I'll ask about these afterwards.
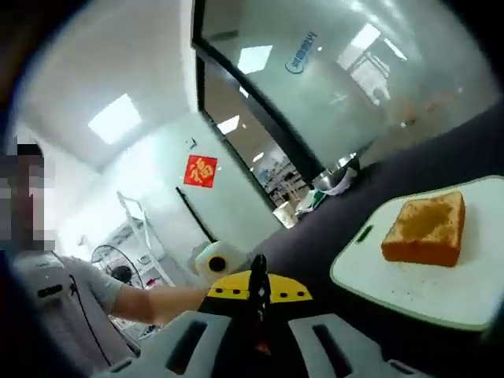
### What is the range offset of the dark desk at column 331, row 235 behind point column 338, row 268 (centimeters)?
The depth offset of the dark desk at column 331, row 235 relative to point column 338, row 268 is 12.1 cm.

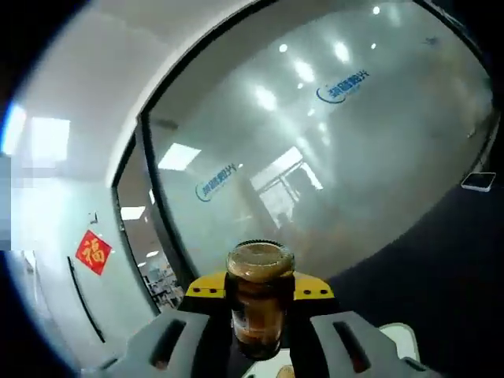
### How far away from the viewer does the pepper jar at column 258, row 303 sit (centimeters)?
The pepper jar at column 258, row 303 is at a depth of 7.7 cm.

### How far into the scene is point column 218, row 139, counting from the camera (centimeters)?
The camera is separated from point column 218, row 139 by 68.9 cm.

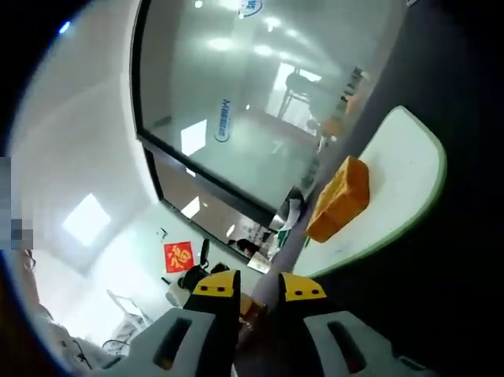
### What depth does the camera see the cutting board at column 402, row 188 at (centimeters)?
The range from the camera to the cutting board at column 402, row 188 is 9.9 cm.

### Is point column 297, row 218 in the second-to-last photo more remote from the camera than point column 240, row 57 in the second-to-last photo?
No.

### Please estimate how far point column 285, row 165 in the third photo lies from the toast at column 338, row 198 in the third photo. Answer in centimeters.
The Euclidean distance from point column 285, row 165 in the third photo to the toast at column 338, row 198 in the third photo measures 62.4 cm.

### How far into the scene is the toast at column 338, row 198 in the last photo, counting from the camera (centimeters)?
The toast at column 338, row 198 in the last photo appears at a camera distance of 16.5 cm.

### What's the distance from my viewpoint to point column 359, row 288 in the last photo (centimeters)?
The z-distance from the camera to point column 359, row 288 in the last photo is 9.5 cm.

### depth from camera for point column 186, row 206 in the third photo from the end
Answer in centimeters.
Seen from the camera, point column 186, row 206 in the third photo from the end lies at a depth of 163.0 cm.

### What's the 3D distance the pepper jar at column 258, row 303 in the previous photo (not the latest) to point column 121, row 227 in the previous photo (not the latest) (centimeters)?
The segment joining the pepper jar at column 258, row 303 in the previous photo (not the latest) and point column 121, row 227 in the previous photo (not the latest) has a length of 191.2 cm.

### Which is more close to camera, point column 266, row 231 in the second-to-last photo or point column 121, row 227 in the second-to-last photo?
When point column 266, row 231 in the second-to-last photo and point column 121, row 227 in the second-to-last photo are compared by distance to the camera, the closer is point column 266, row 231 in the second-to-last photo.

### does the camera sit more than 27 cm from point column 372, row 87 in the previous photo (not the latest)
Yes.

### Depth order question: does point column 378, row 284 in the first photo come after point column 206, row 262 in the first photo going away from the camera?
No.

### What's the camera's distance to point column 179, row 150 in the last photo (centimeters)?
The range from the camera to point column 179, row 150 in the last photo is 107.7 cm.

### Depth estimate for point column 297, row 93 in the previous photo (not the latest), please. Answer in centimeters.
Point column 297, row 93 in the previous photo (not the latest) appears at a camera distance of 54.4 cm.

